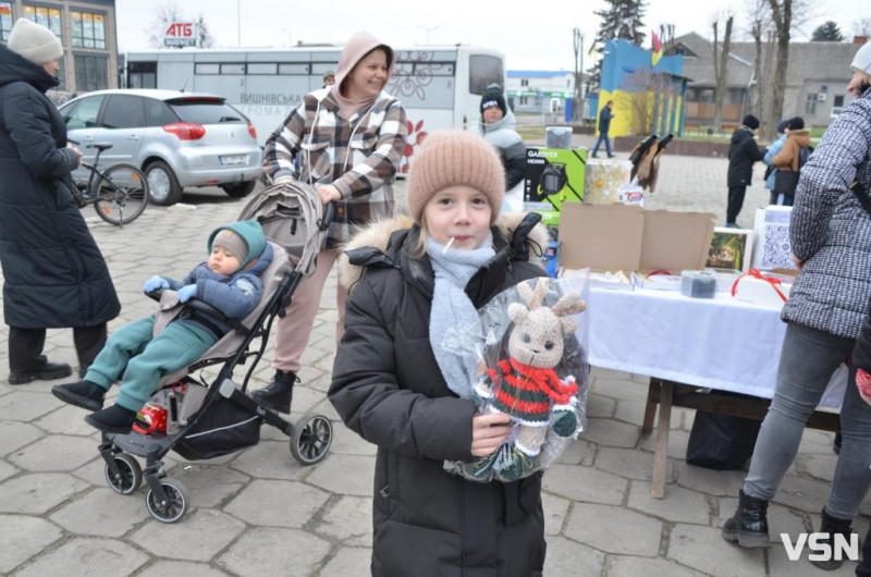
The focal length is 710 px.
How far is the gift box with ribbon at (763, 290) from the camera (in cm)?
318.9
